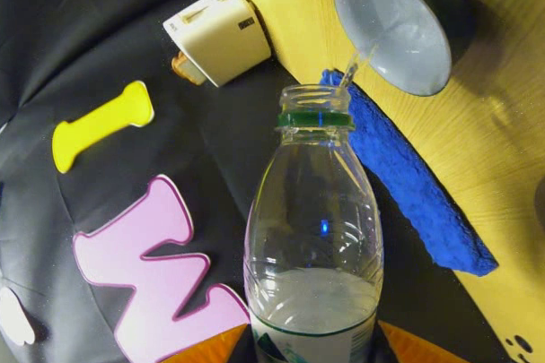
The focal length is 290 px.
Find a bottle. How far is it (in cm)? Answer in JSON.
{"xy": [314, 246], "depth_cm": 9.9}
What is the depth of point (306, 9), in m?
0.306
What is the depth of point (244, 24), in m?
0.493
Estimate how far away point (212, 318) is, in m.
0.453
